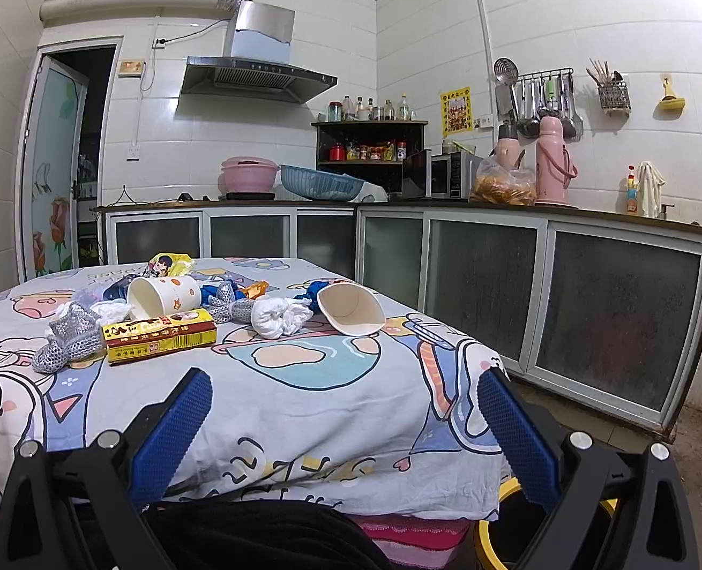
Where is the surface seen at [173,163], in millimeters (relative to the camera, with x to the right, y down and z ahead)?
(-1140, -773, 1789)

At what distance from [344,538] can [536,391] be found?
44.39 inches

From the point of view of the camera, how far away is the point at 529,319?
1.055 m

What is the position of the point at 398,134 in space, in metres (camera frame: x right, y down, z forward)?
(0.358, -1.124, 2.271)

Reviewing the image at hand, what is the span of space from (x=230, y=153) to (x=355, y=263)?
1.124 m

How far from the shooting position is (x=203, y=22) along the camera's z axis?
1.571 m

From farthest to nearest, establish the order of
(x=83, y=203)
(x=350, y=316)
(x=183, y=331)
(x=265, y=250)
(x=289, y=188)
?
1. (x=83, y=203)
2. (x=289, y=188)
3. (x=265, y=250)
4. (x=350, y=316)
5. (x=183, y=331)

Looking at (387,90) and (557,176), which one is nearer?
(557,176)

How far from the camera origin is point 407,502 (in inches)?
12.53

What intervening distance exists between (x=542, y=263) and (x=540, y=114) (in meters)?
0.936

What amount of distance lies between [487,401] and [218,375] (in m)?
0.236

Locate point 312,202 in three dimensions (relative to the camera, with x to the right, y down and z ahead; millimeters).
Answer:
(-211, -453, 1769)

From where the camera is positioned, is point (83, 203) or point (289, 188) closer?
point (289, 188)

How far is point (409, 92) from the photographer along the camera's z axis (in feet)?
7.056

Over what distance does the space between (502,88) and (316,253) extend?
4.837 ft

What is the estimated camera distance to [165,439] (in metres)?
0.075

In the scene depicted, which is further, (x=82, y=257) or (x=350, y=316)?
(x=82, y=257)

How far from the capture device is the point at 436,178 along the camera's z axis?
5.273 feet

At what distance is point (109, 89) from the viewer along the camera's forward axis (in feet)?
4.589

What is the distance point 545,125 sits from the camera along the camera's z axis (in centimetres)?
115.7

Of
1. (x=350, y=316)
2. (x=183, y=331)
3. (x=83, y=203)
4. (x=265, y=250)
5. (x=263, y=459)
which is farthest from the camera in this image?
(x=83, y=203)

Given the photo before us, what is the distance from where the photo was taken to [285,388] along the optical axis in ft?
0.885

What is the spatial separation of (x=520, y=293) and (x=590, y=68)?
3.809ft
